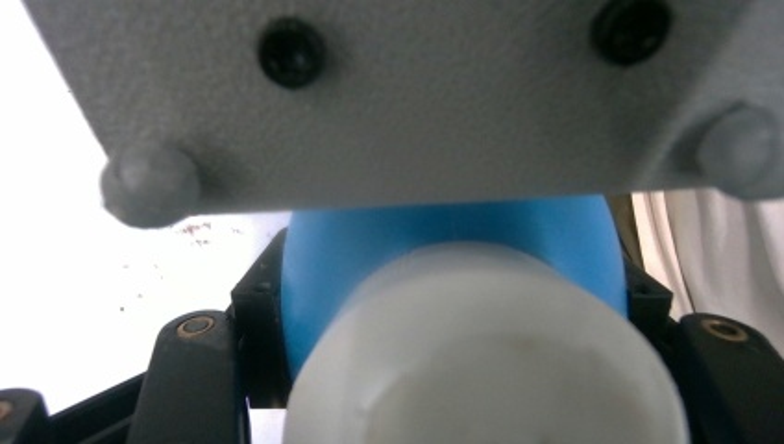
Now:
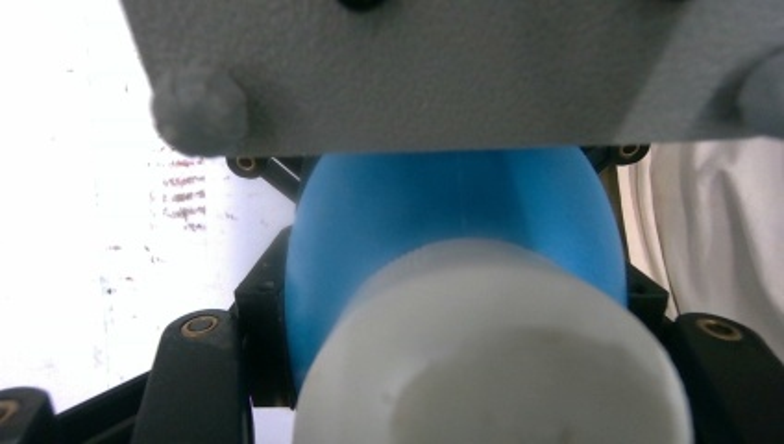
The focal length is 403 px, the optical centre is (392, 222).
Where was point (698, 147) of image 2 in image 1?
hidden
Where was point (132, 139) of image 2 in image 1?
hidden
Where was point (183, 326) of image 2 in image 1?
on the gripper
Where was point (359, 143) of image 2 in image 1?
moved
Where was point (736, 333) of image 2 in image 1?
on the gripper
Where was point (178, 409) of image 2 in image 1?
on the gripper
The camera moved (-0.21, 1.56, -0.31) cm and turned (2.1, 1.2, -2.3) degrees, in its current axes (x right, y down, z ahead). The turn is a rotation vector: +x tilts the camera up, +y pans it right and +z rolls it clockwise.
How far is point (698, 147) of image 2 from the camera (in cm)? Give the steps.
Same point in image 1: hidden, so can't triangulate
Depth ≈ 30.5 cm
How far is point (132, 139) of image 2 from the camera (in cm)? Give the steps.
Same point in image 1: hidden, so can't triangulate
Depth ≈ 27.8 cm
